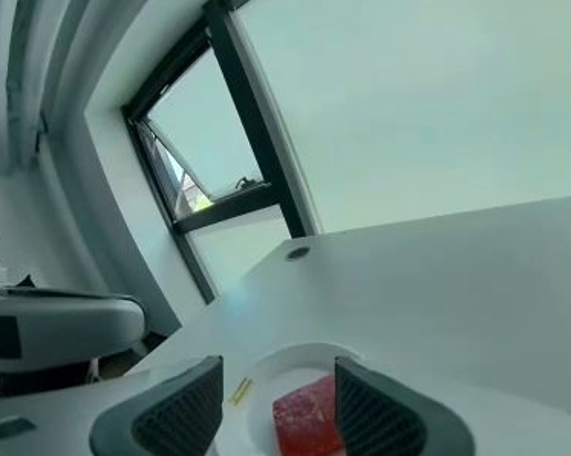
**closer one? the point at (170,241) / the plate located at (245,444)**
the plate located at (245,444)

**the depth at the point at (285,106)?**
898 mm

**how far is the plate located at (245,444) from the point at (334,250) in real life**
399 mm

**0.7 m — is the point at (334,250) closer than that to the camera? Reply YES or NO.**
YES

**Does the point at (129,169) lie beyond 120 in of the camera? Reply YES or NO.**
NO

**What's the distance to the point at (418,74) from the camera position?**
638 mm

